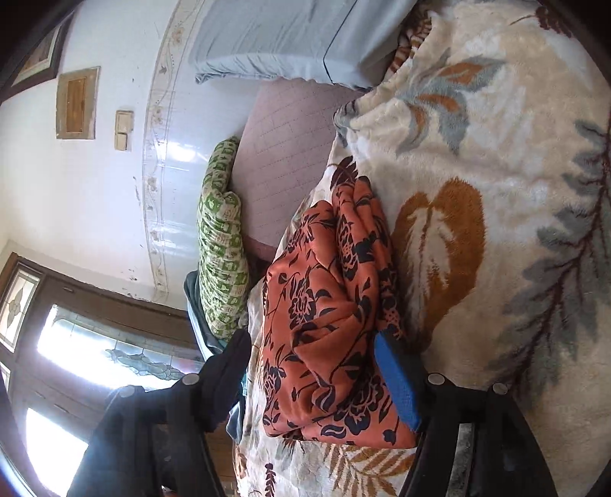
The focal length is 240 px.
### From where the camera is, is the point at (479, 268) the more distant one compared to the point at (266, 113)?
nope

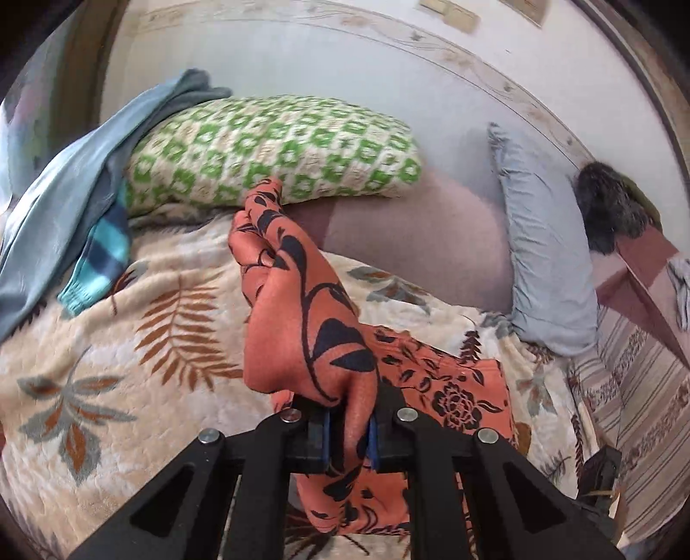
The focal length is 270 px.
### From where the camera is, is the point at (278, 175) the more distant one compared to the point at (503, 450)?
yep

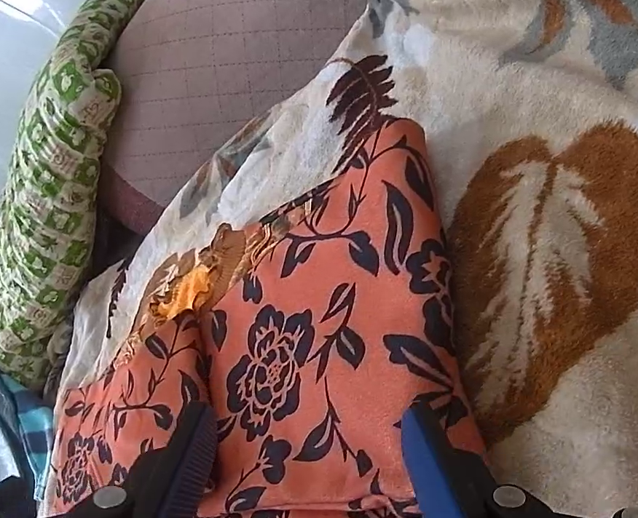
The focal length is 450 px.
### From where the camera is, is the point at (97, 348) the more distant one compared to the point at (384, 74)?
yep

